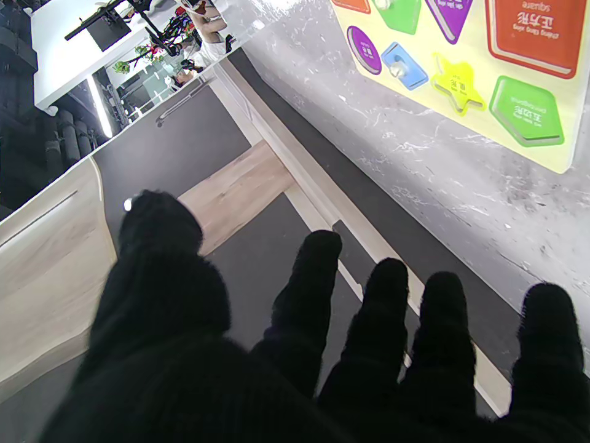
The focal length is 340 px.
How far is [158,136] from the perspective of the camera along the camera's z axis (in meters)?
1.009

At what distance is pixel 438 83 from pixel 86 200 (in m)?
0.955

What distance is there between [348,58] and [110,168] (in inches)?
34.81

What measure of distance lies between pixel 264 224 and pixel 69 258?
48.5cm

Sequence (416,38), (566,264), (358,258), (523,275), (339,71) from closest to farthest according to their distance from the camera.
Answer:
(416,38) → (566,264) → (523,275) → (339,71) → (358,258)

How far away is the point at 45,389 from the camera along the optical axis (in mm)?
671

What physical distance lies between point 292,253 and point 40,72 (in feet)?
12.445

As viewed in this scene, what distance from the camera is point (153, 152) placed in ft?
3.213

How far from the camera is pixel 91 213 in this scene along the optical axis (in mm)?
895

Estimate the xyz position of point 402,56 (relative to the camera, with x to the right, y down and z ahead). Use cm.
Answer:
(8.4, -12.8, 25.3)

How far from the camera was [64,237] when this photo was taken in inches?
34.85

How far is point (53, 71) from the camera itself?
10.569ft

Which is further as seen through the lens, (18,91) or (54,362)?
(18,91)

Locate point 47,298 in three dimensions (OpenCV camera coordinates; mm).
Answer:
(-548, 169, 792)

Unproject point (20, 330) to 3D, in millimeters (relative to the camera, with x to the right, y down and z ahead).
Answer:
(-587, 233, 770)

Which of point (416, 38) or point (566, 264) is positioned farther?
point (566, 264)

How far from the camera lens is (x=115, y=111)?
12.106ft

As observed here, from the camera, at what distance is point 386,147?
0.446 m

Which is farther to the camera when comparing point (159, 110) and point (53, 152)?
point (53, 152)

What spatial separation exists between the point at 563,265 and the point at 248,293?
20.18 inches

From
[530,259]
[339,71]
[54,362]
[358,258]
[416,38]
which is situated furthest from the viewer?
[54,362]

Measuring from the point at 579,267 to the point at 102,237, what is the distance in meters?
0.893

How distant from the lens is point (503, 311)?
1.490ft
